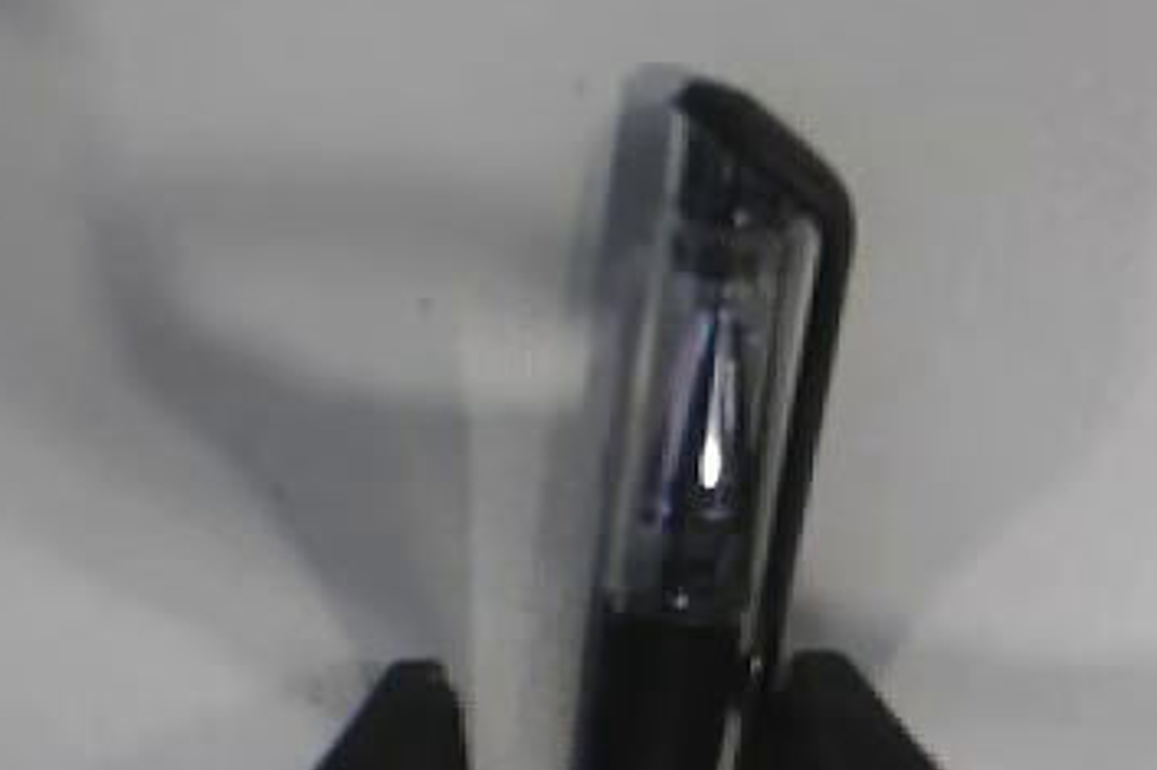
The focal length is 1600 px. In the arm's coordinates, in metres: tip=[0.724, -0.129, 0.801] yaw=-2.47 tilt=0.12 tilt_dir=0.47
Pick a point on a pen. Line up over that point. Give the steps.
Pen: pixel (676, 729)
Spot straight below the gripper: (600, 702)
Offset right in the picture ≈ 0.006 m
Offset up in the picture ≈ 0.001 m
Picture right, in the arm's axes = (cos(yaw), sin(yaw)) = (cos(-2.47), sin(-2.47)) = (-0.783, -0.622)
Picture up, in the arm's axes = (-sin(yaw), cos(yaw)) = (0.622, -0.783)
Move = offset right × picture right + offset up × picture up = 0.006 × (-0.783, -0.622) + 0.001 × (0.622, -0.783) = (-0.004, -0.005) m
Goal = tip + move = (0.724, -0.129) + (-0.004, -0.005) = (0.720, -0.134) m
Length of the move = √((-0.004)² + (-0.005)²) = 0.006 m
Lined up to begin with (within 0.02 m)? 0.006 < 0.02, so yes
